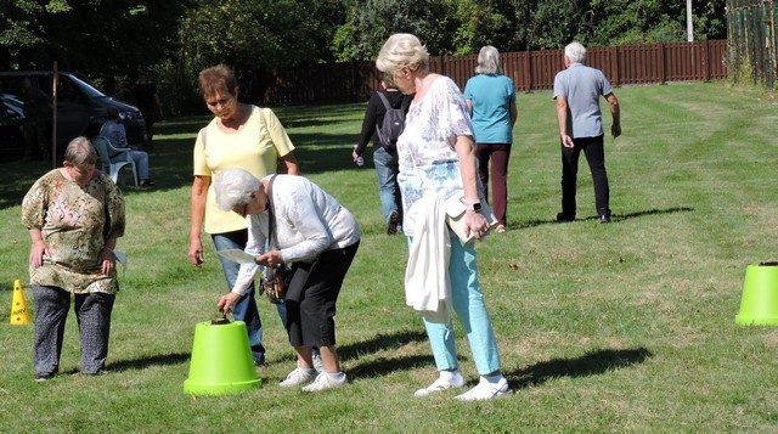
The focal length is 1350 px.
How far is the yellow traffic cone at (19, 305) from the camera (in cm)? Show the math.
Edge pixels: (19, 279), (19, 325)
Actual span: about 36.5 cm
Span in pixels = 325 - 279 = 46 px
Depth = focal length * actual span / span in pixels = 1350 * 36.5 / 46 = 1071.2 cm
